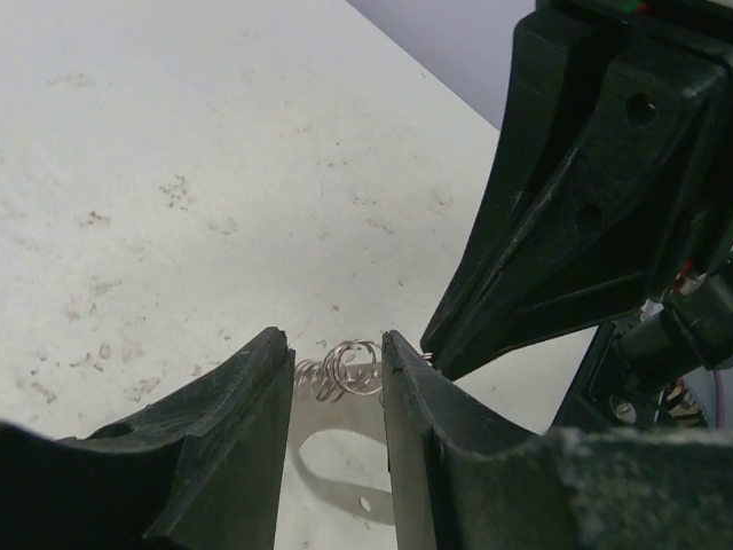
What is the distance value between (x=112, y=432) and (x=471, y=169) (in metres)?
0.613

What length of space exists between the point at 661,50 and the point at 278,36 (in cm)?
59.6

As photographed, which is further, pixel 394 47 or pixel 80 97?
pixel 394 47

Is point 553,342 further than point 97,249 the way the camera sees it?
Yes

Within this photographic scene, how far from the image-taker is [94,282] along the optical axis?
31.6 centimetres

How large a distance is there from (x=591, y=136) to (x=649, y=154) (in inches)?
0.63

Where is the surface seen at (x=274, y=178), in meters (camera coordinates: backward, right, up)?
(-0.458, -0.086, 0.090)

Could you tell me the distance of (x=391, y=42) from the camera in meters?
0.774

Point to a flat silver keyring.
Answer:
[343,413]

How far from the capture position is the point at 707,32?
0.391ft

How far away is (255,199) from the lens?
0.430 meters

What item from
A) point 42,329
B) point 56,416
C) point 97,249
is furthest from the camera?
point 97,249

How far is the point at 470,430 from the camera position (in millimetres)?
74

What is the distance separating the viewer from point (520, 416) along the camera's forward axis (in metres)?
0.417

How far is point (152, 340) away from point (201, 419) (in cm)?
25.8

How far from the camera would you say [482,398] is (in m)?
0.409

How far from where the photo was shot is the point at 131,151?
0.398 meters

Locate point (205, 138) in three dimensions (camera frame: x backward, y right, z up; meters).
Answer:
(-0.449, -0.147, 0.125)
